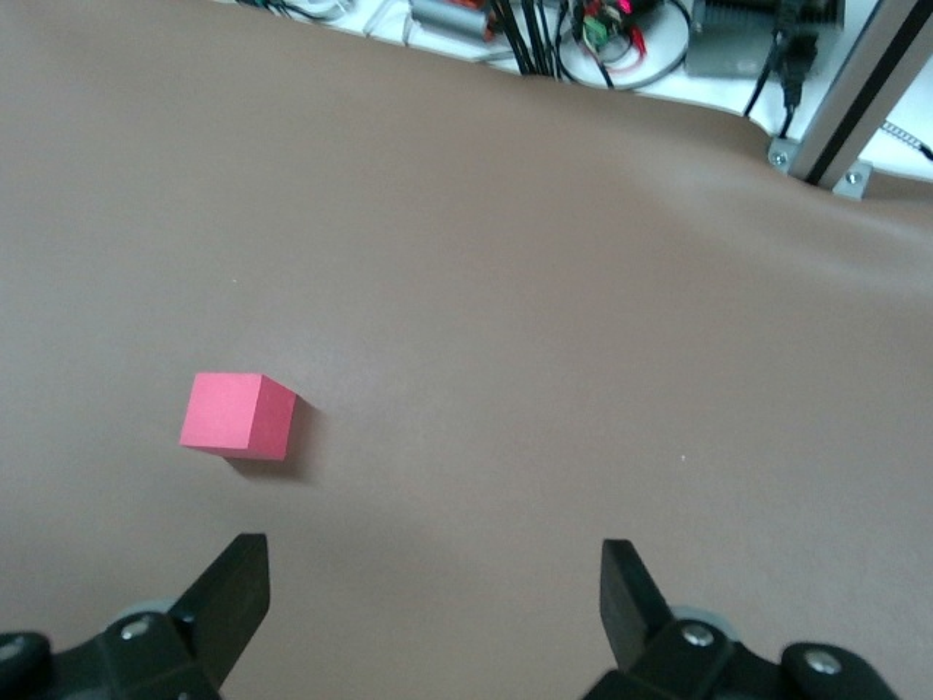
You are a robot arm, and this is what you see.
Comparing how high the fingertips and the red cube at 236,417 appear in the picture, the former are lower.
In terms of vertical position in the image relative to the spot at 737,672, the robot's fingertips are further up.
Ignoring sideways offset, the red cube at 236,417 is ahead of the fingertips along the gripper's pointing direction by 27 cm.
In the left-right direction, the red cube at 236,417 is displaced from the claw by 17 cm to the left.
